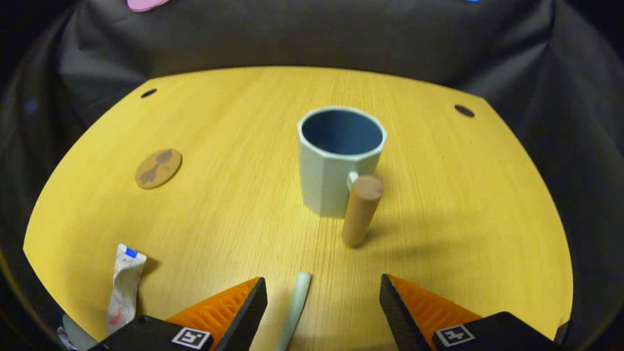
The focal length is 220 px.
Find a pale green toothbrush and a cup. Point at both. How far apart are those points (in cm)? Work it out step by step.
Pale green toothbrush: at (284, 335), depth: about 15.7 cm
Cup: at (338, 160), depth: about 17.3 cm
Offset across the image: about 18.1 cm
Depth offset = 17.3 - 15.7 = 1.6 cm
Total distance = sqrt(offset across the image^2 + depth offset^2) = sqrt(18.1^2 + 1.6^2) = 18.2 cm
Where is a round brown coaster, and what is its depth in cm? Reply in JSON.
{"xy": [159, 167], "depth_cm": 27.9}
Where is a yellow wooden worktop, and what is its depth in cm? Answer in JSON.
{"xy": [226, 209], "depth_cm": 24.8}
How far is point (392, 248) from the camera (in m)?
0.227
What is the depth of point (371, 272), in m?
0.209
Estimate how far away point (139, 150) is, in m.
0.306
